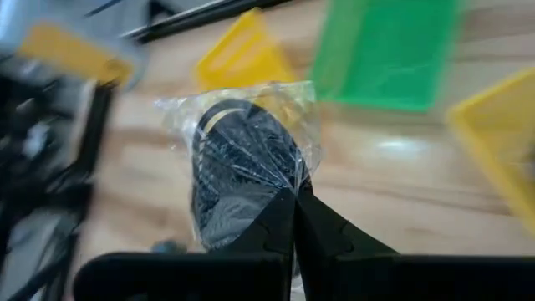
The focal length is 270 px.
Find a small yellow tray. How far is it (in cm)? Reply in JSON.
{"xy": [244, 63], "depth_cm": 38.3}
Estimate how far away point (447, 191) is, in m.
0.232
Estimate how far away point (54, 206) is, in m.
0.564
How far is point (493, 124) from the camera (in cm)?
20.8
